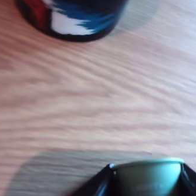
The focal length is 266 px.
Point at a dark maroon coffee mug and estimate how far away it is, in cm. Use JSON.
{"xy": [74, 3], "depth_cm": 13.6}
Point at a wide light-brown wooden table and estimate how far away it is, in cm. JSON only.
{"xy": [192, 88], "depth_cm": 17.7}
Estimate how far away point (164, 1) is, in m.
0.209
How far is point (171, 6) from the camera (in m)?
0.209
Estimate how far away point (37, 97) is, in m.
0.138
